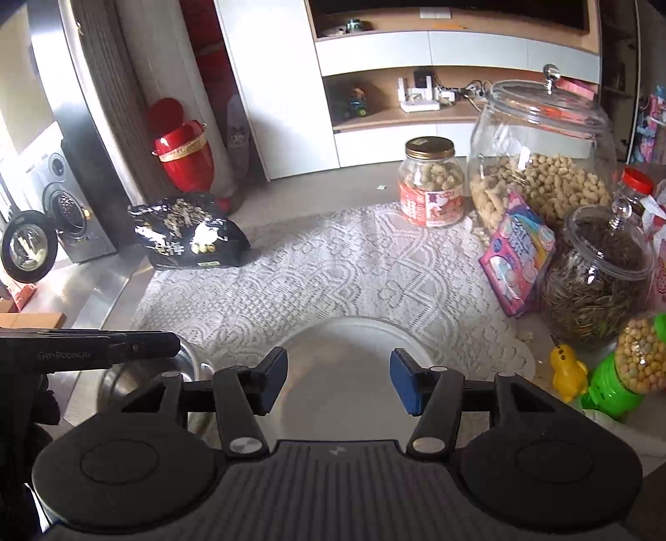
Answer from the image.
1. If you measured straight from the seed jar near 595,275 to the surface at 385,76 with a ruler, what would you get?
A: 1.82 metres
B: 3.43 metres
A
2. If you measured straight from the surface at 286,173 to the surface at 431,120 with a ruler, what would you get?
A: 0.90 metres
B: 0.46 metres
A
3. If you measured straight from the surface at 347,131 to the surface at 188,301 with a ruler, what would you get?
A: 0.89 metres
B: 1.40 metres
B
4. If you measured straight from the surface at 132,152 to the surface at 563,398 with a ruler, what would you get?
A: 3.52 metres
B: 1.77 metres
B
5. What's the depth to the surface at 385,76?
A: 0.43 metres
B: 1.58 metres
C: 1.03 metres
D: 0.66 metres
B
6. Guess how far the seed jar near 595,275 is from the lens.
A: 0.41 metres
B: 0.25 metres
B
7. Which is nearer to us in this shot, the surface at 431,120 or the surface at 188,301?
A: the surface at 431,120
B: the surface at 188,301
B
